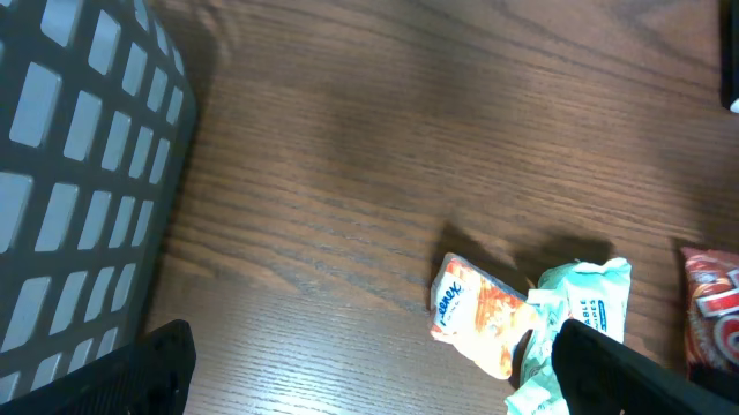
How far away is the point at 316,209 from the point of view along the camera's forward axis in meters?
0.26

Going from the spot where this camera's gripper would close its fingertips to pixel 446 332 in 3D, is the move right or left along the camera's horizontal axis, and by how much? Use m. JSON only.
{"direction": "right", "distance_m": 0.043}

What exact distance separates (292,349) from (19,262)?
16.0 centimetres

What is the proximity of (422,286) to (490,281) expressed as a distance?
0.164 ft

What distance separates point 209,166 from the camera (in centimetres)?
26.3

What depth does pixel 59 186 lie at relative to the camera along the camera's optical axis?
0.14m

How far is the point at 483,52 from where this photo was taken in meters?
0.28

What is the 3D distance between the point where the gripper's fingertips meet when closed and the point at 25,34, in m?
0.14

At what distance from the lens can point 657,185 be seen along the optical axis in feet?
0.88

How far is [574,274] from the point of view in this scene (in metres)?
0.22

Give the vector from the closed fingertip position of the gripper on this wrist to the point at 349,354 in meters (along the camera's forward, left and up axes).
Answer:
(0.157, 0.015, -0.065)

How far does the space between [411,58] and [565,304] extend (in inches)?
7.67

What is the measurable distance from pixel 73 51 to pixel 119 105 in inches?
1.40

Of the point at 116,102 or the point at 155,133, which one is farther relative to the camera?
the point at 155,133

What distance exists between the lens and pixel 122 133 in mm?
173

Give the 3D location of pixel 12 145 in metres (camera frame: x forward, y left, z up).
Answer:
(0.116, 0.113, 0.020)

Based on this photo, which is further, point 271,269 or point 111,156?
point 271,269

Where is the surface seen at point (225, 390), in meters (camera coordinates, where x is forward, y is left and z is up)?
(0.248, 0.098, -0.122)

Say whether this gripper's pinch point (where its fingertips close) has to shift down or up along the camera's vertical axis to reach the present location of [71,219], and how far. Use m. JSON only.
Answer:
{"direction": "up", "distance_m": 0.029}

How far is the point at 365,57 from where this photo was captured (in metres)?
0.27

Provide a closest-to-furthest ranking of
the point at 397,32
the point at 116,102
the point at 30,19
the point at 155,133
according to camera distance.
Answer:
the point at 30,19
the point at 116,102
the point at 155,133
the point at 397,32

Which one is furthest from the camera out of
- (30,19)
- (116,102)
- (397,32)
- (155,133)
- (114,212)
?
(397,32)

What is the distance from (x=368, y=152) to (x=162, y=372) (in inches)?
8.00

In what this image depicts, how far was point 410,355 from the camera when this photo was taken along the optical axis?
9.95 inches

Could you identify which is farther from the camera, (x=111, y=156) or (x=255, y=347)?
(x=255, y=347)

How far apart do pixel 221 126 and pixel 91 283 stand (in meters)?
0.13

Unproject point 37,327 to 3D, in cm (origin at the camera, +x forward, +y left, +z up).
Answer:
(14.6, 13.2, -4.7)
